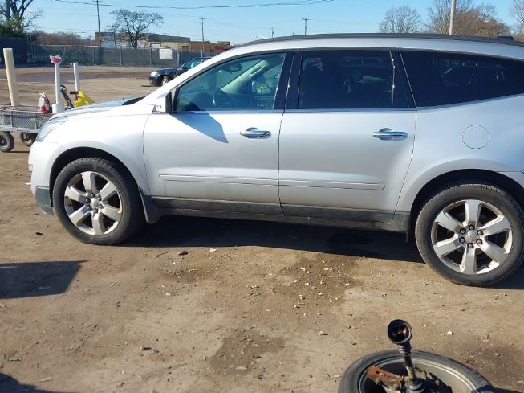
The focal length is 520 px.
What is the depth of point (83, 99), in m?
8.812
